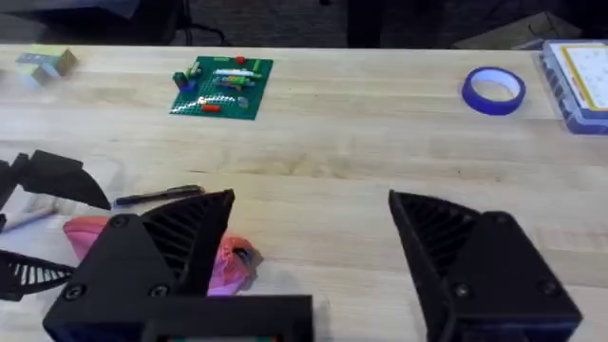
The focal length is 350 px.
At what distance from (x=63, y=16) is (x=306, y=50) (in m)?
1.058

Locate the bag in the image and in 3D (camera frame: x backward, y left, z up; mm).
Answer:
[231, 266], at (-399, 88, -115)

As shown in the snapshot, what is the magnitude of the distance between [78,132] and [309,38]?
177.7cm

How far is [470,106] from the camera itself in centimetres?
59.6

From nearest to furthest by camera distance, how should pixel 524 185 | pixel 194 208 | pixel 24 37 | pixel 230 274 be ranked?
pixel 194 208, pixel 230 274, pixel 524 185, pixel 24 37

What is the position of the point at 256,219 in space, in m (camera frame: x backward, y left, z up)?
(-0.500, 0.074, -0.078)

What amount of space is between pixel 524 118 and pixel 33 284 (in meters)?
0.716

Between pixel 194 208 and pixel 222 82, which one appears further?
pixel 222 82

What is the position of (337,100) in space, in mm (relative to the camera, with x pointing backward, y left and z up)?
(-625, -53, 118)

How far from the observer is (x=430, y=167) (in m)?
0.532

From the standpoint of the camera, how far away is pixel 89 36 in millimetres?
1297

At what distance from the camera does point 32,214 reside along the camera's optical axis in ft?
1.731

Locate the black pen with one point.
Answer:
[156,198]

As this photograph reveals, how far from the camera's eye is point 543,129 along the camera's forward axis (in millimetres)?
559

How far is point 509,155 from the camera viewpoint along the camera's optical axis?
0.535m

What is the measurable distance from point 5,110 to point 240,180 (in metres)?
0.511

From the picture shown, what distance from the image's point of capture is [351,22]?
60.83 inches

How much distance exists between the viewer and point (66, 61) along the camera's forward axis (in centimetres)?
72.6

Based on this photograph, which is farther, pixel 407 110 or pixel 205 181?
pixel 407 110
